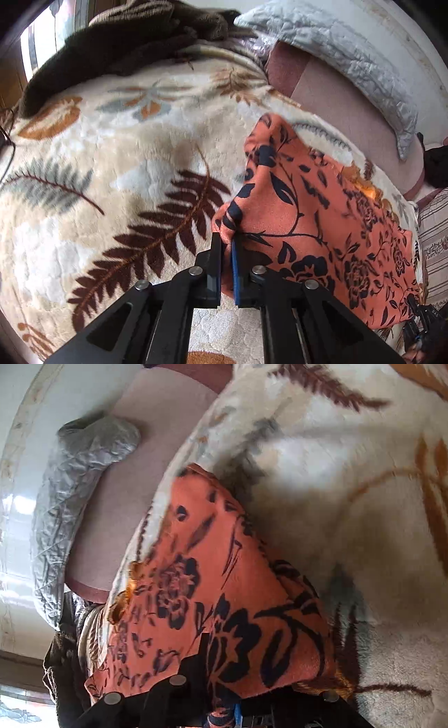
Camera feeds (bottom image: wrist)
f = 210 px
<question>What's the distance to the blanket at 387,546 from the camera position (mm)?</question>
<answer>80 millimetres</answer>
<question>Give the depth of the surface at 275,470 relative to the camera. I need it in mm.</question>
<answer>161 millimetres</answer>
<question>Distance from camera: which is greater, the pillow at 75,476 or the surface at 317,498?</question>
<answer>The pillow at 75,476</answer>
